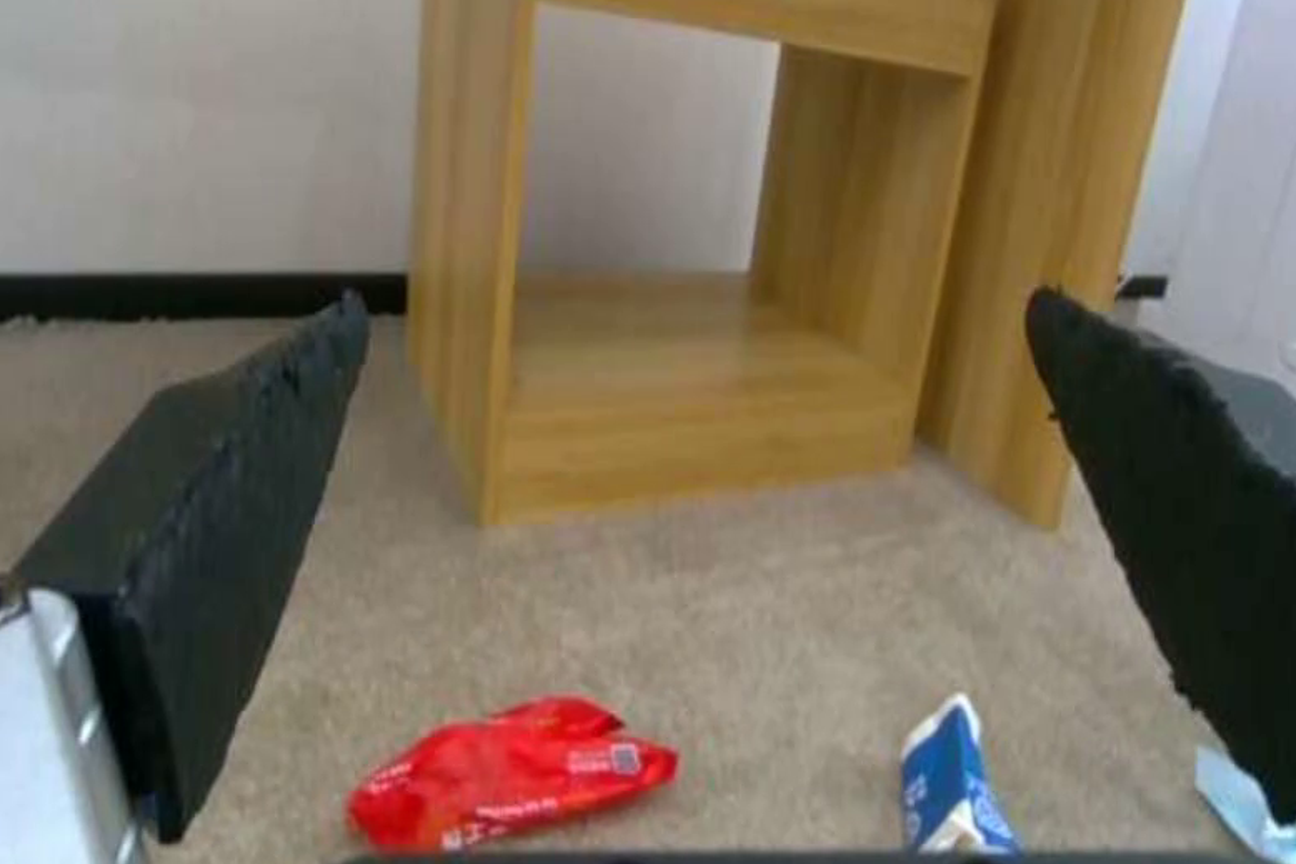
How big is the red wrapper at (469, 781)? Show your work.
Physical size ≈ 18.2 cm
Edge pixels: (348, 816), (628, 737)
Size in pixels = √((628 − 348)² + (816 − 737)²) = 291 px
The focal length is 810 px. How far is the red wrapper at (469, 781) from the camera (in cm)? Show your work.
Distance from the camera = focal length × physical size ÷ size in pixels = 810 × 18.2 ÷ 291 = 50.7 cm
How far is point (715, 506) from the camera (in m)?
0.880
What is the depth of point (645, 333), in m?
1.019
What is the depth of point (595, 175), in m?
1.260
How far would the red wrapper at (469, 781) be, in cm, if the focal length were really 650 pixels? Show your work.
Distance from the camera = focal length × physical size ÷ size in pixels = 650 × 18.2 ÷ 291 = 40.7 cm
